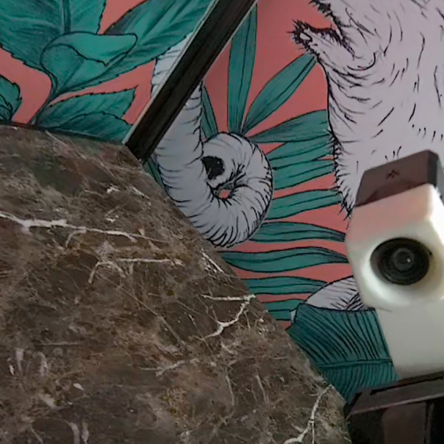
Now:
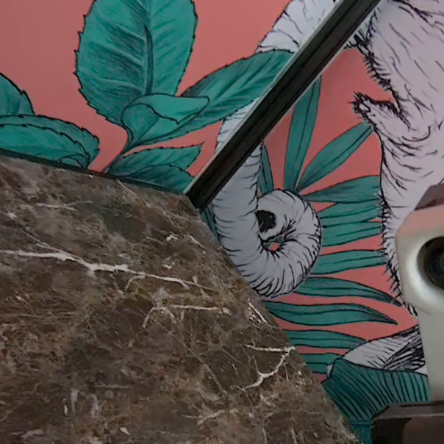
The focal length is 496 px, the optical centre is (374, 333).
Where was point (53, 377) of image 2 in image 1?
out of view
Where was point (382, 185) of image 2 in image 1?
[331, 120]
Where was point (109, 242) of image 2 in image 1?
[43, 197]
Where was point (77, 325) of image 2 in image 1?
[15, 284]
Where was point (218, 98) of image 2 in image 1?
[147, 34]
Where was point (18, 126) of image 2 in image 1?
out of view
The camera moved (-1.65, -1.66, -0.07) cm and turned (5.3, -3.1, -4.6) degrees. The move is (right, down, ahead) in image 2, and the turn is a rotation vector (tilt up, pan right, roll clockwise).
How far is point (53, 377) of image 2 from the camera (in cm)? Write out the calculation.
Same point in image 1: out of view, so can't triangulate
Depth: about 41.1 cm
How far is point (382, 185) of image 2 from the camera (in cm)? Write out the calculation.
Same point in image 1: (331, 120)
Lens distortion: small, but non-square pixels can throw off triangulation
Depth: about 78.9 cm
